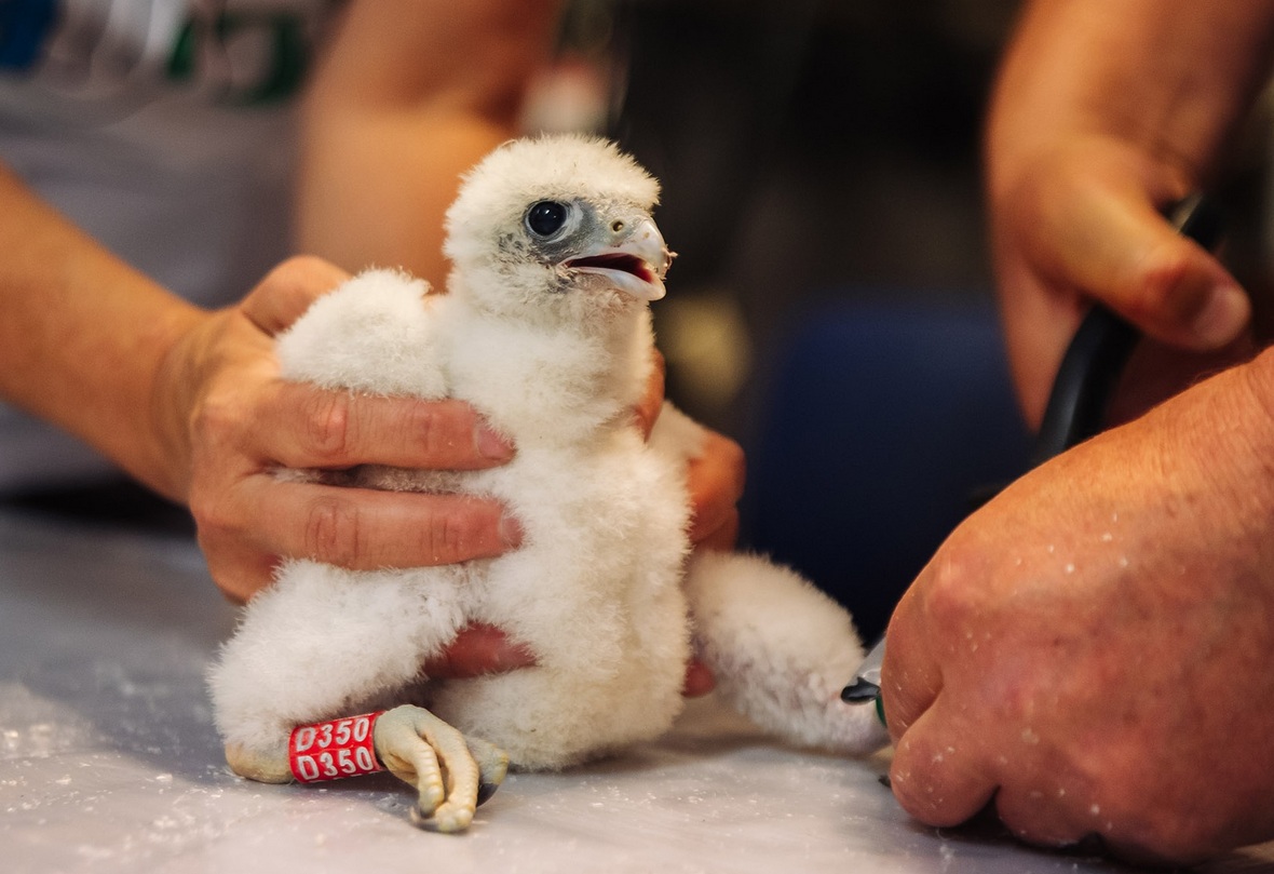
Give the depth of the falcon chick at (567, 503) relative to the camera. 39.2 centimeters from the camera.
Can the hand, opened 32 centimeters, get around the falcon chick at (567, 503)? yes
